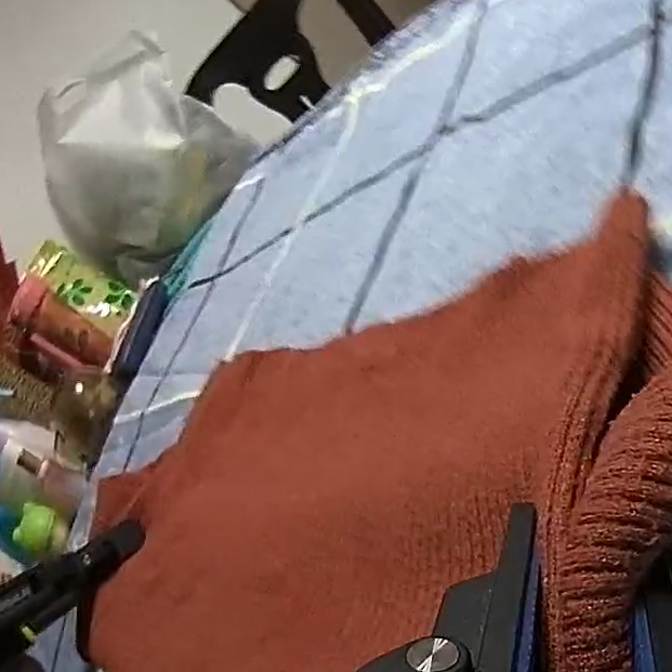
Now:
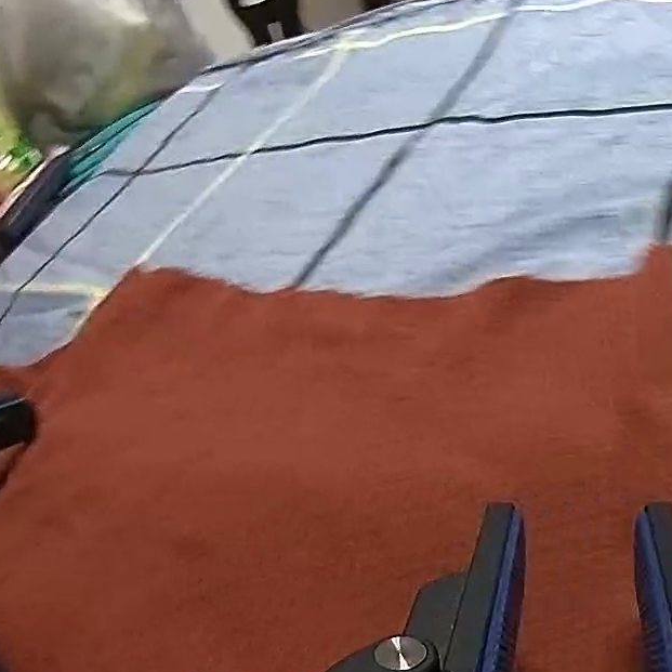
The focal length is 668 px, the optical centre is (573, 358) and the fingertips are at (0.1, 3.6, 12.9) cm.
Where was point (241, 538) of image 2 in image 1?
[315, 566]
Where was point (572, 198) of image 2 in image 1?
[556, 162]
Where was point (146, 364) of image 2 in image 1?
[238, 440]
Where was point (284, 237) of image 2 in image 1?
[337, 287]
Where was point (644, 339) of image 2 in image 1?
[611, 286]
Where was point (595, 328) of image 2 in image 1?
[570, 289]
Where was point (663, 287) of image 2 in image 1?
[623, 231]
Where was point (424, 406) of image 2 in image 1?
[444, 406]
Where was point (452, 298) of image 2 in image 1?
[460, 300]
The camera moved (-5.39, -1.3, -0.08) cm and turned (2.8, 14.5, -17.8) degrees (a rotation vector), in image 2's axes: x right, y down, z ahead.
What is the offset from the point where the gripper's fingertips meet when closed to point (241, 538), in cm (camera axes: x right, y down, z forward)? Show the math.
Match in image 1: (315, 566)
Lens distortion: noticeable, but triangulation still works here
Without the rotation = (315, 566) rotated by (-2.8, -14.5, 17.8) degrees = (20, 504)
Shift in x = 20 - 241 = -221 px
Pixels from centre = 20 - 573 = -553 px
Depth = (focal length × move right - pixels from centre × move ahead) / shift = (668 × (-5.39) - (-553) × (-0.08)) / (-221) = (-3600.52 - 44.24) / (-221) = -3644.76 / (-221) = 16.5 cm
Right of the camera ≈ -9.3 cm
Down from the camera ≈ 5.0 cm
From the fingertips = (right, down, depth) - fingertips = (-9.3, 5.0, 16.5) - (0.1, 3.6, 12.9) = (-9.4, 1.4, 3.6) cm
Would closing now pinch that exact spot? no
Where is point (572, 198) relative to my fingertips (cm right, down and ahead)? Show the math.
Match in image 1: (556, 162)
Lens distortion: small
Without the rotation = (556, 162) rotated by (-2.8, -14.5, 17.8) degrees = (444, 170)
Shift in x = 444 - 572 = -128 px
Pixels from centre = 444 - 573 = -129 px
Depth = (focal length × move right - pixels from centre × move ahead) / shift = (668 × (-5.39) - (-129) × (-0.08)) / (-128) = (-3600.52 - 10.32) / (-128) = -3610.84 / (-128) = 28.2 cm
Right of the camera ≈ 0.0 cm
Down from the camera ≈ -6.9 cm
From the fingertips = (right, down, depth) - fingertips = (0.0, -6.9, 28.2) - (0.1, 3.6, 12.9) = (-0.1, -10.5, 15.3) cm
Would closing now pinch that exact spot? no
